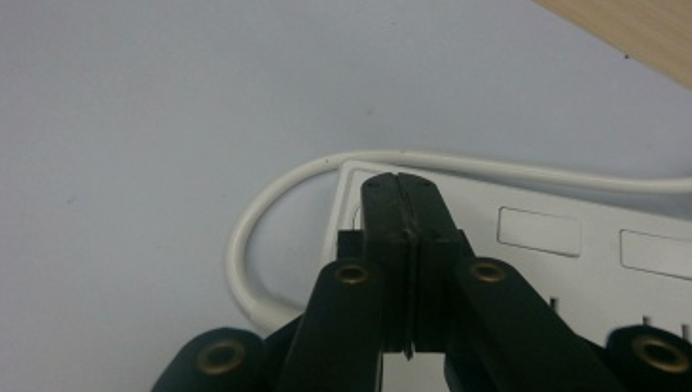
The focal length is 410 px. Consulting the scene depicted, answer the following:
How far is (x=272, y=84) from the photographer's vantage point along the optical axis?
20.4 centimetres

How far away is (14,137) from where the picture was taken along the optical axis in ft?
0.663

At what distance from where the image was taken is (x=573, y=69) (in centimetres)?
20.1

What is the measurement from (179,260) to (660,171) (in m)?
0.218

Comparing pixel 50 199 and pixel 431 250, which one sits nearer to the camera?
pixel 431 250

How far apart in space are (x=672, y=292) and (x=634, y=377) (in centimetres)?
11.6

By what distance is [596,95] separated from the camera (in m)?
0.196

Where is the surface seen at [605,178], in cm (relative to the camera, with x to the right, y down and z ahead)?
(10.5, -0.7, 16.2)

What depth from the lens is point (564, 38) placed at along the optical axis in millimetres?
208

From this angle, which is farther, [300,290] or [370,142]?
[370,142]

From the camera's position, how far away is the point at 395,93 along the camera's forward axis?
0.200m

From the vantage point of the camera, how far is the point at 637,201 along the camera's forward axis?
0.177 metres

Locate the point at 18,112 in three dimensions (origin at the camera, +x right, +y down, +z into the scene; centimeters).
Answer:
(-16.2, -4.1, 20.7)

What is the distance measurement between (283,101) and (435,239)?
0.474ft

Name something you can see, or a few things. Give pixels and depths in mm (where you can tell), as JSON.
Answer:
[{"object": "cable", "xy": [241, 250]}, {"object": "power strip", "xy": [620, 247], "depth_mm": 146}]

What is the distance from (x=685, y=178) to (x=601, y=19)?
0.128 m

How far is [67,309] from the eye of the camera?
0.568ft

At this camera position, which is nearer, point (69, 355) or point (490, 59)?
point (69, 355)
